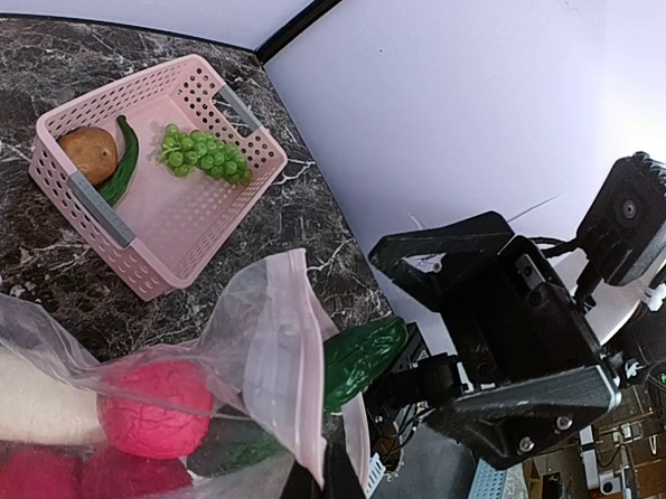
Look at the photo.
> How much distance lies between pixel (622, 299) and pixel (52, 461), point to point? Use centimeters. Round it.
About 37 centimeters.
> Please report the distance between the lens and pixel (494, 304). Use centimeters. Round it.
About 20 centimeters.
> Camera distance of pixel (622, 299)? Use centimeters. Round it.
About 19 centimeters.
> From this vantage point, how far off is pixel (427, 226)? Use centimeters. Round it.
About 77 centimeters.
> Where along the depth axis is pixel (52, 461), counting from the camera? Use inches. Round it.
About 7 inches.
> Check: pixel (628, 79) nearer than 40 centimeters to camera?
Nope.
